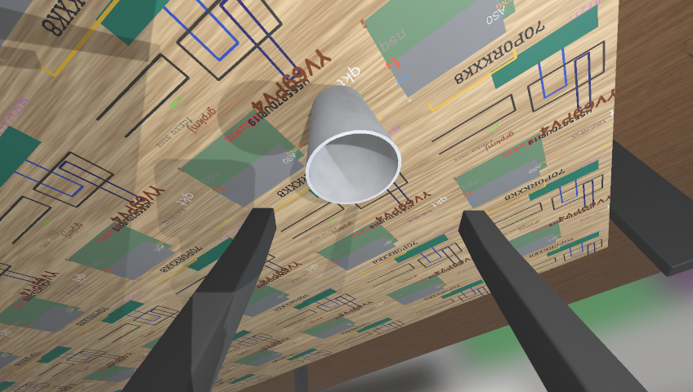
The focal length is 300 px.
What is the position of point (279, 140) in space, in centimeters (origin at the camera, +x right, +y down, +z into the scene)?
(-7.9, -6.6, 35.3)

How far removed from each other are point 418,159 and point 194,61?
0.936 feet

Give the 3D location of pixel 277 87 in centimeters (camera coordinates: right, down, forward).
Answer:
(-7.1, -11.1, 30.7)

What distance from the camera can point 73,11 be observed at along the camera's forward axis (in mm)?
237

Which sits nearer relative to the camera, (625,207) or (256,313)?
(256,313)

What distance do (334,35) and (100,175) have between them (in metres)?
0.31

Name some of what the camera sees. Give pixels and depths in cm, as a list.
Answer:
- cup [351, 155]: 33.2 cm

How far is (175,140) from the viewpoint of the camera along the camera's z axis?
33.3cm

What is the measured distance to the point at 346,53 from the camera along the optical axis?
29.4 centimetres

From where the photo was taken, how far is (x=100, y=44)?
0.840ft

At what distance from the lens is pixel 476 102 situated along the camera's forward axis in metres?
0.36

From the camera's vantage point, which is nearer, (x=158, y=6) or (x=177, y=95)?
(x=158, y=6)

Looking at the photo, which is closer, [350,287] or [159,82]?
[159,82]

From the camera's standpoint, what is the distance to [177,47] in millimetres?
267

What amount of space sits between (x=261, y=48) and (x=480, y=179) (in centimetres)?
35.7

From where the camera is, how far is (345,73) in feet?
1.01

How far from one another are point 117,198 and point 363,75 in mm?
339

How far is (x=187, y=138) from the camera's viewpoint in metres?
0.33
